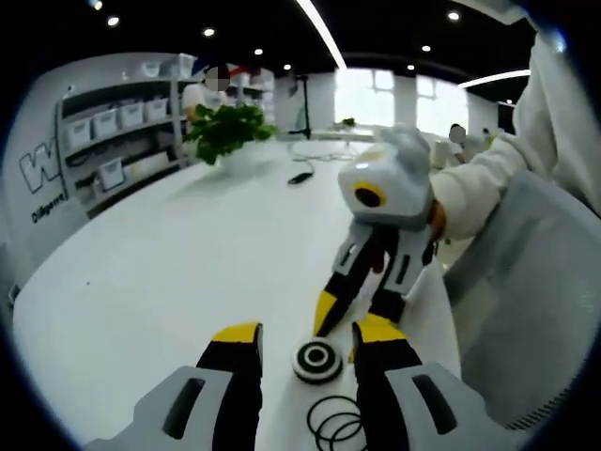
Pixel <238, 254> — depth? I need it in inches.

11.6 inches

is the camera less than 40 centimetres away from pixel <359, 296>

Yes

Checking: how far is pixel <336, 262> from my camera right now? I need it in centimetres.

19.8 centimetres

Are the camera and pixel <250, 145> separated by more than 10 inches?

Yes

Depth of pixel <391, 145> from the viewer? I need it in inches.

5.5 inches

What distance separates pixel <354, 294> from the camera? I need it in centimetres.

18.8 centimetres

